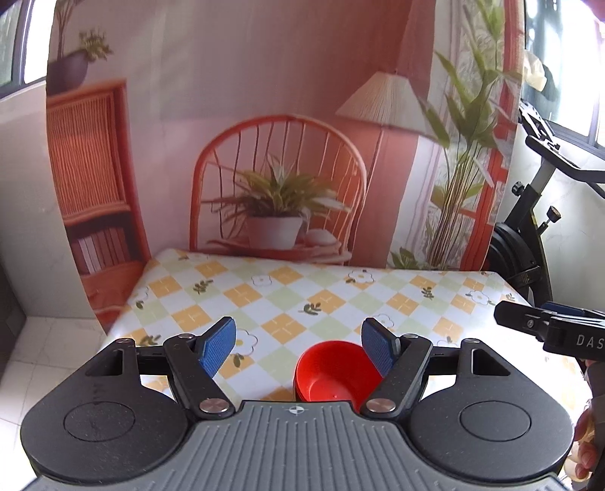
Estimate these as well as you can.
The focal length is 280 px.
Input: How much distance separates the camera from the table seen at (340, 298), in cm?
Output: Depth: 56.4 cm.
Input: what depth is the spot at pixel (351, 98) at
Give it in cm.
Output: About 53.6 cm from the camera.
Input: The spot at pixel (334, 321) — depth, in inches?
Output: About 20.0 in.
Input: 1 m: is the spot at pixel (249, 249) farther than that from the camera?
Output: No
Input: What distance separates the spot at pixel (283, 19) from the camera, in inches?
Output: The spot at pixel (283, 19) sits about 16.3 in away.
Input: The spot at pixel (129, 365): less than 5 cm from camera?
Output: No
